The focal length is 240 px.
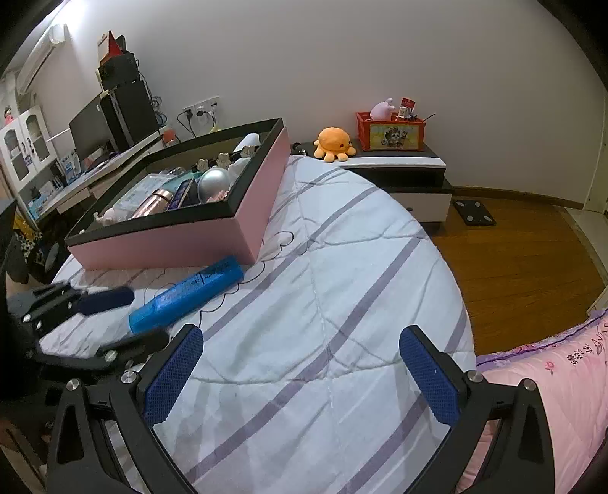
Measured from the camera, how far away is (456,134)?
1.100 metres

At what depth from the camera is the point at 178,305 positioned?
0.144 meters

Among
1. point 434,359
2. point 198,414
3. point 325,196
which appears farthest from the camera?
point 325,196

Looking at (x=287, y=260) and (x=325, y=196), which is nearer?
(x=287, y=260)

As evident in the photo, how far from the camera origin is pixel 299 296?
0.149 meters

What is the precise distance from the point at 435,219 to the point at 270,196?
1.119 m

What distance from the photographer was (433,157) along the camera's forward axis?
959 mm

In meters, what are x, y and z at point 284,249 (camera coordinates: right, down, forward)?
(-0.015, 0.002, 0.185)

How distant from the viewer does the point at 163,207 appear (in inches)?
8.24

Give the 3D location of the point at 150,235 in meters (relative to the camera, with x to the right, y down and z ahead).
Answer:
(-0.129, -0.012, 0.169)

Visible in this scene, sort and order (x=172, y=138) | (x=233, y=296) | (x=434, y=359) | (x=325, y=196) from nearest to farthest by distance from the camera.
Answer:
(x=434, y=359), (x=233, y=296), (x=325, y=196), (x=172, y=138)

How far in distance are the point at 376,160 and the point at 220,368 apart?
3.389 feet

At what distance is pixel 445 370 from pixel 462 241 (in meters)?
1.294

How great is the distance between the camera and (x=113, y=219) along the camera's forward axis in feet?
0.751

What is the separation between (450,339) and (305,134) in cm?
130.9

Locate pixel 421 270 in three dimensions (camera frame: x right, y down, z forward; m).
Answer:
(0.082, 0.015, 0.149)

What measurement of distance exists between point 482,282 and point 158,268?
1.192m

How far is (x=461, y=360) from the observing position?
0.327 feet

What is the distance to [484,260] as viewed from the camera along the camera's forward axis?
950 millimetres

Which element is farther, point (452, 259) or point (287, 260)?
point (452, 259)

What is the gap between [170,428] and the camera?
90mm

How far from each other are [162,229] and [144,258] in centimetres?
5.5

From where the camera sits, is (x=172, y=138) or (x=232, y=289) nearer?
(x=232, y=289)
